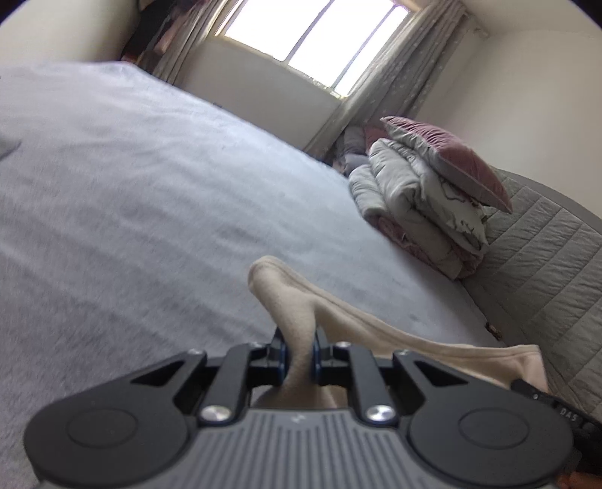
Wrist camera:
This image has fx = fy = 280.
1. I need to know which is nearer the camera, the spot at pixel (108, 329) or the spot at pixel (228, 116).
The spot at pixel (108, 329).
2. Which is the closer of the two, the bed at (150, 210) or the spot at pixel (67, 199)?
The spot at pixel (67, 199).
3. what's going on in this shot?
A black gripper holds a piece of beige cloth over a bed, with folded bedding, a pillow and a window behind it.
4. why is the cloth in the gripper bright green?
It isn't green, the cloth in the gripper is beige.
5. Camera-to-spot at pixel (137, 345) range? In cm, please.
About 17.7 cm.
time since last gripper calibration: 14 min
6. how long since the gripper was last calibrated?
14 min
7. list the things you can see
bed, beige cloth, gripper, folded bedding, pillow, headboard, window, curtains
